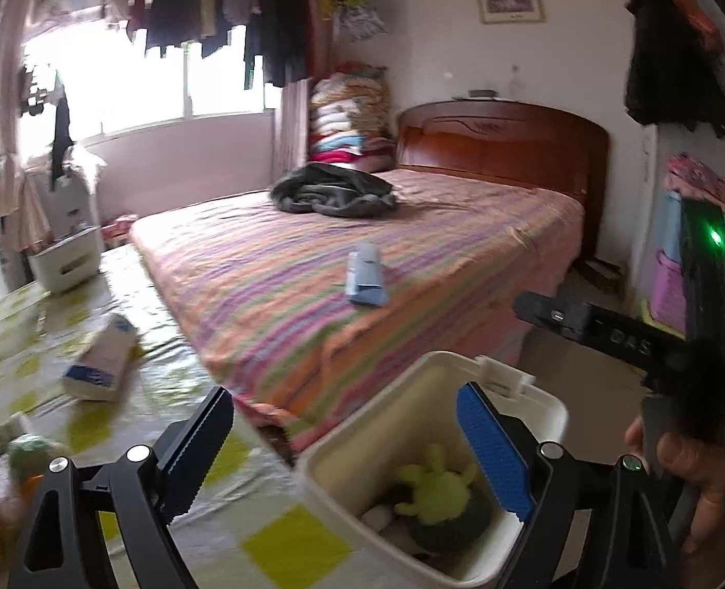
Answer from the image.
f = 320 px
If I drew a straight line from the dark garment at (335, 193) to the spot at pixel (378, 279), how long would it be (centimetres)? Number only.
59.0
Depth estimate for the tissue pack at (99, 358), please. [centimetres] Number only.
26.6
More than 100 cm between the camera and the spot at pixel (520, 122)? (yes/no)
Yes.
